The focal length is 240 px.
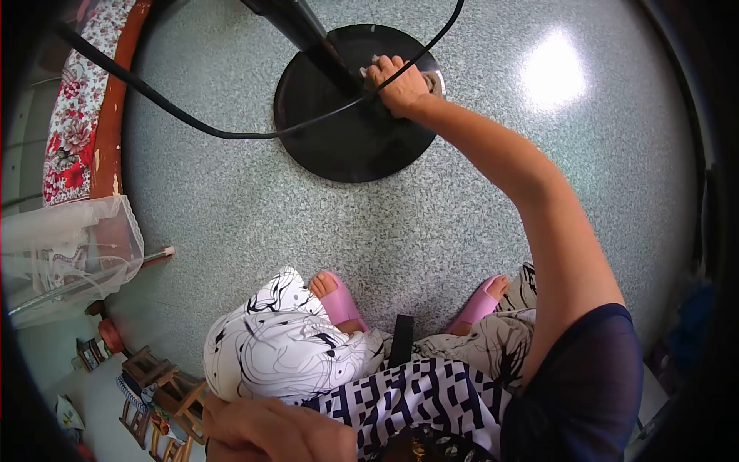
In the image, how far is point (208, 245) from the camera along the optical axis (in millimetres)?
619

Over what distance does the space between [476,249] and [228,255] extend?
64.0 cm

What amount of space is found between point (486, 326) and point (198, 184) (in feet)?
2.52

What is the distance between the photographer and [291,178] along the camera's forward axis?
517 millimetres

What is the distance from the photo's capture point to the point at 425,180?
45.5 centimetres

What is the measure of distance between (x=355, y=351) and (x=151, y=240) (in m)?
0.99

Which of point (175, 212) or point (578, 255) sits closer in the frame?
point (578, 255)

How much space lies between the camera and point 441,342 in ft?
1.05

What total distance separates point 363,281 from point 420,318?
16.4cm

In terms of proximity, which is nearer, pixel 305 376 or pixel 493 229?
pixel 305 376

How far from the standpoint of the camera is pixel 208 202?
0.59m

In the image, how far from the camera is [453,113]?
266mm

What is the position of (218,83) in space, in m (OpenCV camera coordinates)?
(-0.420, -0.418, 0.522)

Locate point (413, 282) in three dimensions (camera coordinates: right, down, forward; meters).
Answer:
(0.117, 0.129, 0.500)

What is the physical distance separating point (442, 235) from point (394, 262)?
117 millimetres

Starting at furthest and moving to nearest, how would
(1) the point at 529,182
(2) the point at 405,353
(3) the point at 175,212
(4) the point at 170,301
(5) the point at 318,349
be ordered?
(4) the point at 170,301
(3) the point at 175,212
(2) the point at 405,353
(5) the point at 318,349
(1) the point at 529,182

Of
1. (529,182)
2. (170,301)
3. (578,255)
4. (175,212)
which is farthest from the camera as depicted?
(170,301)

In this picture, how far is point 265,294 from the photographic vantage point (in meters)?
0.27

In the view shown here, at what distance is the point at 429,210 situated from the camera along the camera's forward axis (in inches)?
18.30

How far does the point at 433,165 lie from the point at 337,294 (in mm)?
338

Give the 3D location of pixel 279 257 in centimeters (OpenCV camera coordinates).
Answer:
(-19.8, 8.4, 56.0)

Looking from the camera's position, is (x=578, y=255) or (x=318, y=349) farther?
(x=318, y=349)

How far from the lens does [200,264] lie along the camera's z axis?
645mm
